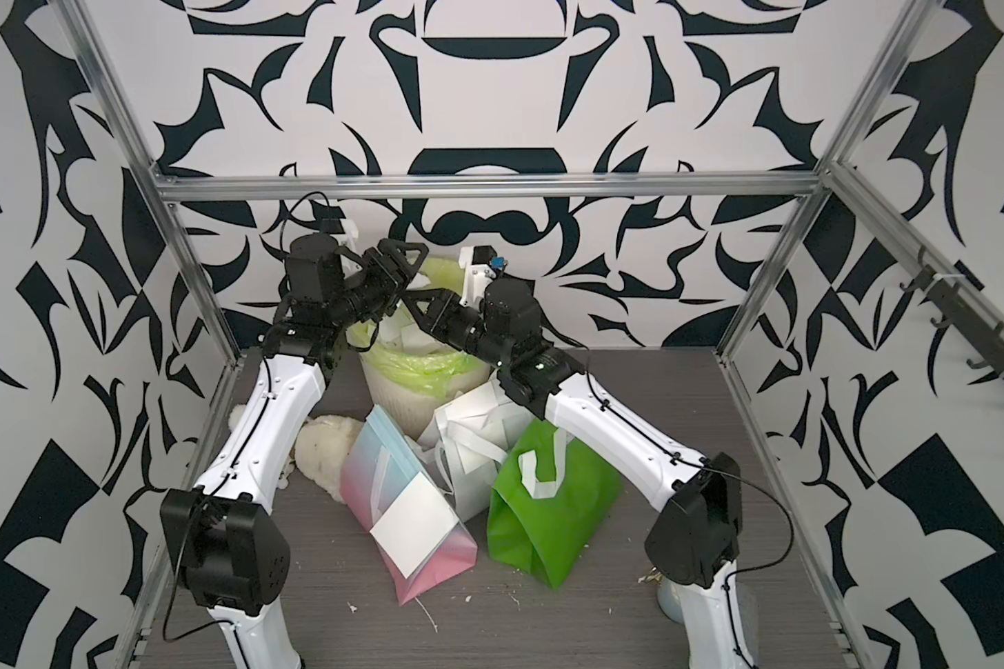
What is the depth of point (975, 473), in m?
0.694
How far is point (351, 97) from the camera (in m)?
0.866
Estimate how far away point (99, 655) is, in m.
0.819
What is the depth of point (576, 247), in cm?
109.3
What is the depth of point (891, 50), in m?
0.793
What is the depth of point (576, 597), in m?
0.873
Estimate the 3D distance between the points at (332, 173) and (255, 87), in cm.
17.3
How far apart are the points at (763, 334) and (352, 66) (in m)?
0.984
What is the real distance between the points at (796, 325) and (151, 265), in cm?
127.1
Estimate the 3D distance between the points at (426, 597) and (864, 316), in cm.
86.8
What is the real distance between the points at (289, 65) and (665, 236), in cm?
75.3
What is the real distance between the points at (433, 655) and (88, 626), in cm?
53.0
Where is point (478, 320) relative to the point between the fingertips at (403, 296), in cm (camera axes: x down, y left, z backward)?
4.8, -10.8, 7.6
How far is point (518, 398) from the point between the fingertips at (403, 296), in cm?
25.3
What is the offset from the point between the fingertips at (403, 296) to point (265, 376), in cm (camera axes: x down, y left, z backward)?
13.0, 12.8, 20.8
